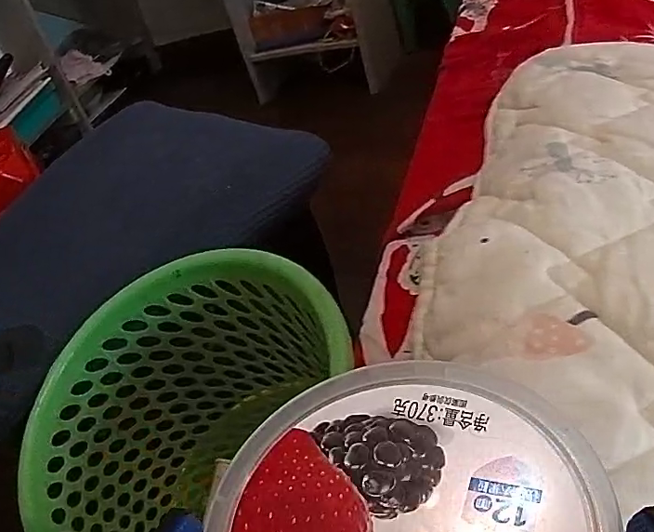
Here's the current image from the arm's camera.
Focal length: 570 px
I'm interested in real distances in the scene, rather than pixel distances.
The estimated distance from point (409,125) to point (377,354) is 111.1 centimetres.
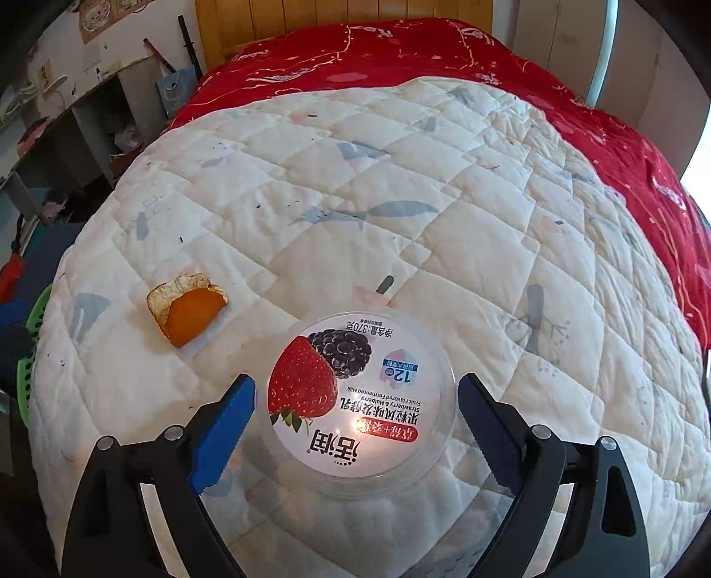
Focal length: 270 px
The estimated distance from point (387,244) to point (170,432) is 15.2 centimetres.
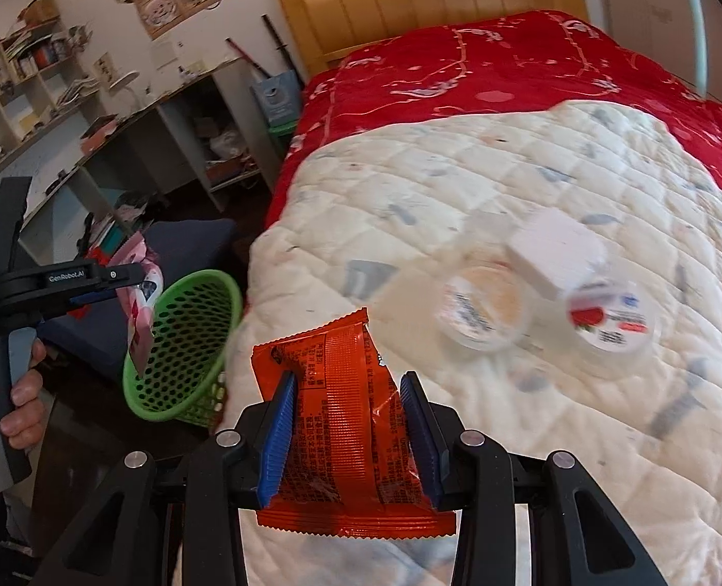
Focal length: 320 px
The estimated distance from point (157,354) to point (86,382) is 124.2 centimetres.
